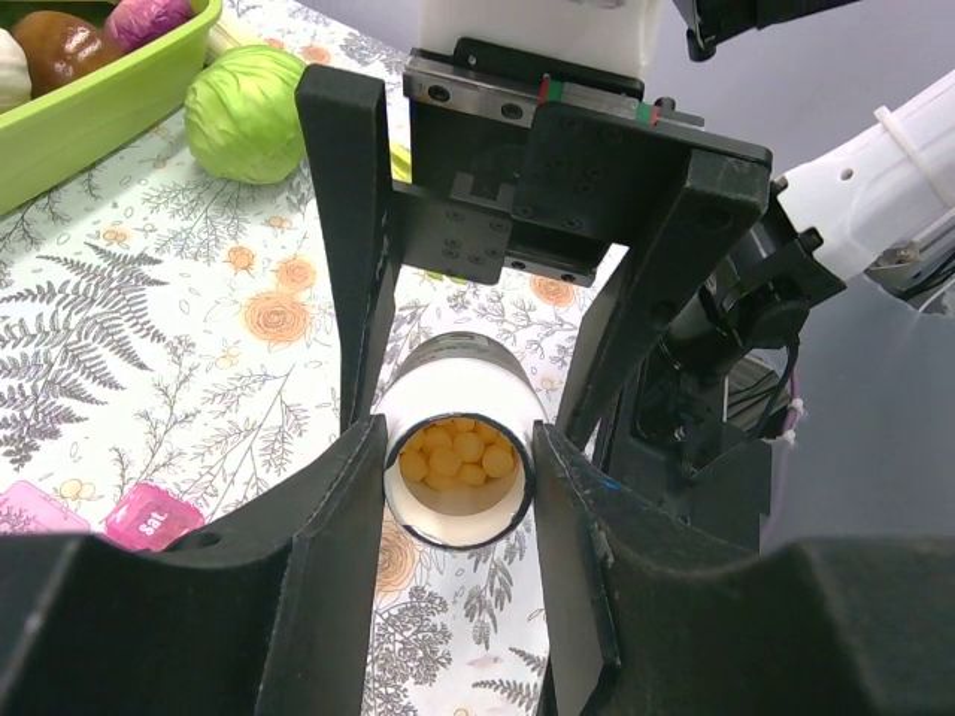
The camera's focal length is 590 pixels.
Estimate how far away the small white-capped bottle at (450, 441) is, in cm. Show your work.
Real span: about 3.5 cm
Edge pixels: (388, 446), (531, 435)
Apparent span = sqrt((531 - 388)^2 + (446 - 435)^2) = 143 px
Distance from the camera = focal length * real span / apparent span = 590 * 3.5 / 143 = 14.4 cm
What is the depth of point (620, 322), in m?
0.171
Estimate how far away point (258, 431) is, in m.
0.344
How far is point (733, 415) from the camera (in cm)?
46.3
